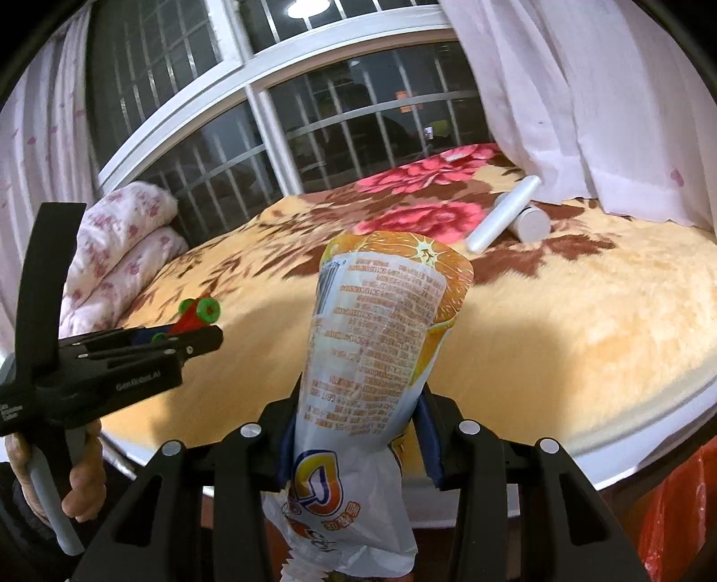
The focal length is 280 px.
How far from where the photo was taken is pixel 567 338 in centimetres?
12.6

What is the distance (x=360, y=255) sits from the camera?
9.1 cm

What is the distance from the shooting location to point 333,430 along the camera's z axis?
0.08 metres

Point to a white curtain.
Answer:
(583,112)

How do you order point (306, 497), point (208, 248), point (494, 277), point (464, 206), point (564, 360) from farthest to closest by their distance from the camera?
point (208, 248) → point (464, 206) → point (494, 277) → point (564, 360) → point (306, 497)

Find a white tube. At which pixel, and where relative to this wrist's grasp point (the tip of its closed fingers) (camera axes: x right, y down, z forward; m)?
(502, 220), offset (0.153, -0.134, 0.131)

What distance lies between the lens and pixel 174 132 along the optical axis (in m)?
0.58

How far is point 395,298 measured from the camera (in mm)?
88

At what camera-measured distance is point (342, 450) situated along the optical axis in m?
0.08

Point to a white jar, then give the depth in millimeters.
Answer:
(533,224), 254 millimeters

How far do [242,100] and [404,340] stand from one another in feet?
2.83

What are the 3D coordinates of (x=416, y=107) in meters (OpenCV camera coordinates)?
(0.166, -0.607, 0.649)

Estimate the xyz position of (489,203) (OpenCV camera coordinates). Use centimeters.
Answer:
(20.8, -17.2, 38.8)

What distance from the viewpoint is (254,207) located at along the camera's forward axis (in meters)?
0.90

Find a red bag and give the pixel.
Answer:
(677, 515)

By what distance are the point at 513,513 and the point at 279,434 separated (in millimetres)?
106

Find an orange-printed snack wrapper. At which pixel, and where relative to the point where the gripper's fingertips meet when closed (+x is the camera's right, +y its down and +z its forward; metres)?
(381, 340), offset (0.005, -0.027, -0.043)

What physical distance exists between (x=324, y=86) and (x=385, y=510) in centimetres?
93.8

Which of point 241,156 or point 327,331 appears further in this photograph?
point 241,156

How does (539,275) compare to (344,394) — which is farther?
(539,275)

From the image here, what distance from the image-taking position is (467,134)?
0.68m

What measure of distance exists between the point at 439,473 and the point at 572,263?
21.9 centimetres
